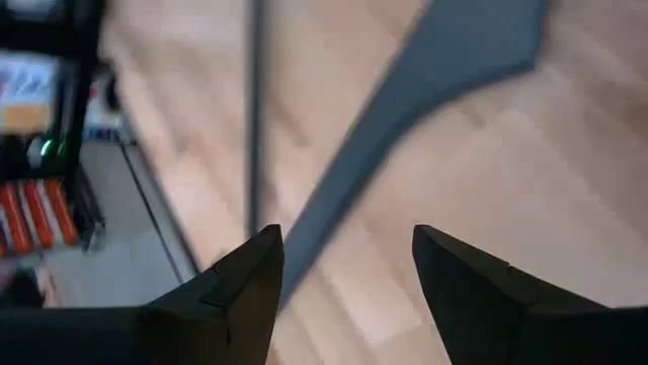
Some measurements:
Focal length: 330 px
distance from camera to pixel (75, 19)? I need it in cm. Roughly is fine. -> About 37 centimeters
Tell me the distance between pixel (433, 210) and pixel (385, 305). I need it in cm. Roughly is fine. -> About 6 centimeters
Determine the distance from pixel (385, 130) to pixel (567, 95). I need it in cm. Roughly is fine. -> About 7 centimeters
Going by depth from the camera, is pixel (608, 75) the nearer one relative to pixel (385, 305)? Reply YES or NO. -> YES
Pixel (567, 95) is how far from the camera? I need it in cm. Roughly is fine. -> About 11 centimeters
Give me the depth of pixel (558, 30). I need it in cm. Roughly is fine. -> About 11 centimeters
